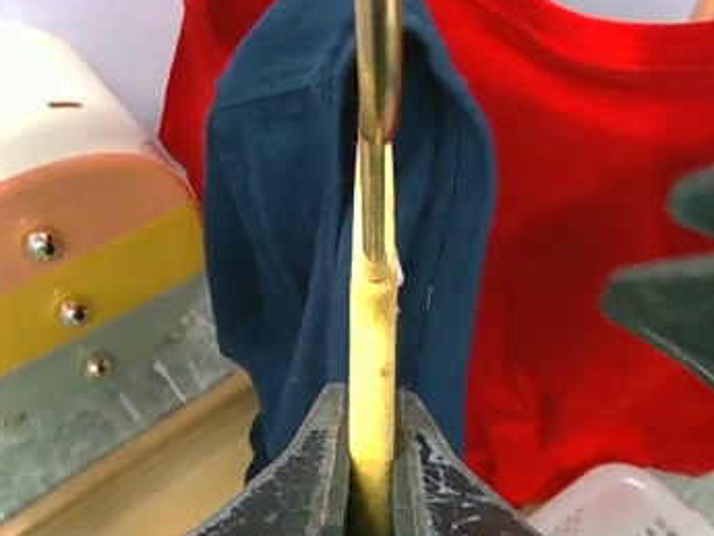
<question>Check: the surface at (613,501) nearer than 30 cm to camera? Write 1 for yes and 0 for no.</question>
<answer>0</answer>
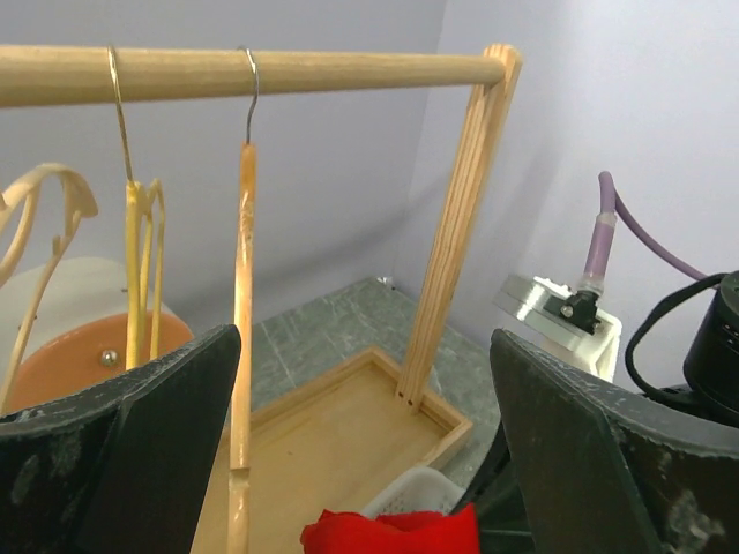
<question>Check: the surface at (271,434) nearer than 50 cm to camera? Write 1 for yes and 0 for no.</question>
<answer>0</answer>
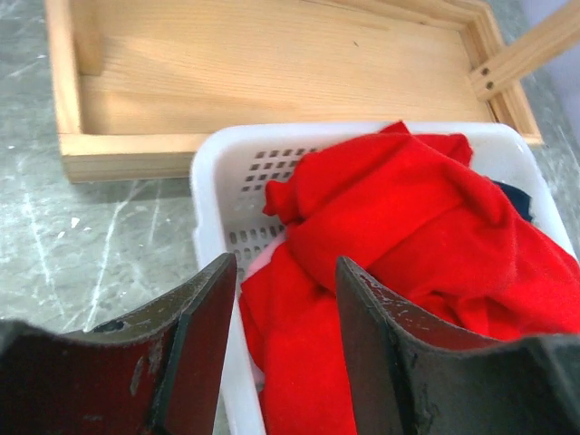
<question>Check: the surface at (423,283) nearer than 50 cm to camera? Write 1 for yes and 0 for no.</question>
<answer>1</answer>
